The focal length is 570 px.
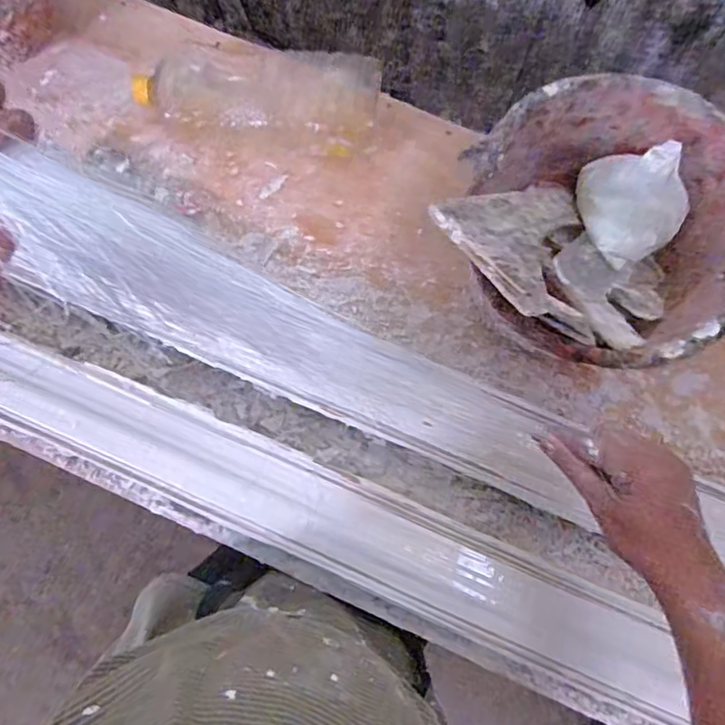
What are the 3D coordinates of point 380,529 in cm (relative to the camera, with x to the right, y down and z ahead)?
(2.0, 17.9, 61.2)

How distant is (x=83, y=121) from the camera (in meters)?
0.747

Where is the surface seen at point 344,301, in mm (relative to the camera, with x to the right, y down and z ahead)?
(-22, -75, 707)

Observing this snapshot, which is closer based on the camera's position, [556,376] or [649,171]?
[649,171]

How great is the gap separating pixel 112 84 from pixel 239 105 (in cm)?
19.8

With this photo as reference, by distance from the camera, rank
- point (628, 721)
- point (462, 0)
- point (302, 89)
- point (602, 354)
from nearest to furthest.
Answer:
point (602, 354) < point (628, 721) < point (302, 89) < point (462, 0)

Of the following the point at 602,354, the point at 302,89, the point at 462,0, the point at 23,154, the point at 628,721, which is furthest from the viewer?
the point at 462,0

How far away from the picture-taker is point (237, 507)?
604mm

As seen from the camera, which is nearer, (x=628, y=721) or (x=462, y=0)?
(x=628, y=721)

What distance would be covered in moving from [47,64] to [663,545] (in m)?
0.927

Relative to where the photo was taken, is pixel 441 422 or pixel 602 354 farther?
pixel 441 422

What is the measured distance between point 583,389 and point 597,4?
29.44 inches

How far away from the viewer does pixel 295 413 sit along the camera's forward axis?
0.659m

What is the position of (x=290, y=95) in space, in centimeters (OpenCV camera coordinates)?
(-9.0, -33.6, 72.0)

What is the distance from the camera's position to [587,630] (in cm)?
59.1

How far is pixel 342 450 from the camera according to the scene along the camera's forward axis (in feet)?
2.163

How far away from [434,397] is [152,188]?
1.443 feet

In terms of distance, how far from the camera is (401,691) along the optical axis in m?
0.429

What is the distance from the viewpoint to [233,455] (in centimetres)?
61.0

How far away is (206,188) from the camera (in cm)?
73.9

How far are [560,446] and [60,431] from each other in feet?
1.690

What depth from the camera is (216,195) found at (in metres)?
0.739

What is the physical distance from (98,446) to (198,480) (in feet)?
0.400
